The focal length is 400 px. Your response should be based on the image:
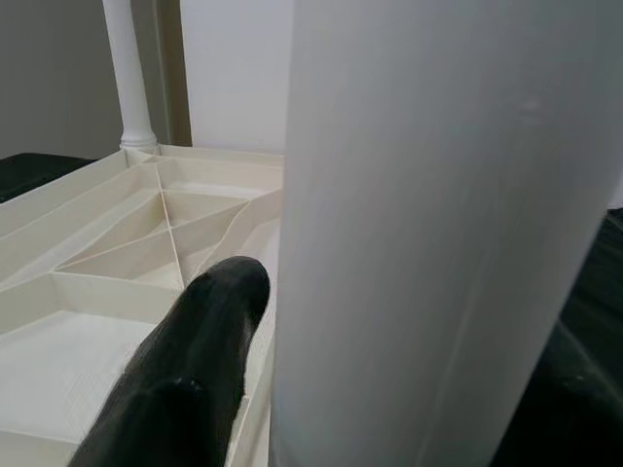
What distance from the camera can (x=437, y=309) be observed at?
0.061 metres

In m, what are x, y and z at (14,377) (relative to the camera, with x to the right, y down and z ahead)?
(-0.176, 0.088, 0.232)

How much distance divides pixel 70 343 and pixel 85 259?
65 millimetres

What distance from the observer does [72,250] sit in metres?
0.361

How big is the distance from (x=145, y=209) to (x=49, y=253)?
0.097 metres

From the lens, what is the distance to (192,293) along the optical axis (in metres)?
0.075

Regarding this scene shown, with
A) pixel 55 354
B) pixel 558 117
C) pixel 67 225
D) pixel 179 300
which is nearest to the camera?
pixel 558 117

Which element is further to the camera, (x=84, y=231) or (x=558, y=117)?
(x=84, y=231)

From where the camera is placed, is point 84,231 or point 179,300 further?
point 84,231

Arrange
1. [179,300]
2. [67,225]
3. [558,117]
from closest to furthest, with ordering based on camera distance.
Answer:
[558,117]
[179,300]
[67,225]

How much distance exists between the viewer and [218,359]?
0.063 meters

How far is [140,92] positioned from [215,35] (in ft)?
0.448

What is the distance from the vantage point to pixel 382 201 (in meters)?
0.057

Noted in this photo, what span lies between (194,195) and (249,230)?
0.327ft

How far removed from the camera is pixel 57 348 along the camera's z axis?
0.836ft

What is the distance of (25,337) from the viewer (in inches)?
10.36

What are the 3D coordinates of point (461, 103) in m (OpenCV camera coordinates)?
(0.019, -0.016, 0.050)

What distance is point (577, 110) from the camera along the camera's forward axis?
0.168 feet

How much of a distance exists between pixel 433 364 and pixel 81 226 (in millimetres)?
424

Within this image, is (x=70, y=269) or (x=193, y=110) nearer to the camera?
(x=70, y=269)

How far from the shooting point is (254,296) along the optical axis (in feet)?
0.271

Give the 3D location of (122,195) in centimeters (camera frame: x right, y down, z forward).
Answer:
(-23.0, -4.1, 47.5)

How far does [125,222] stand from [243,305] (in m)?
0.343
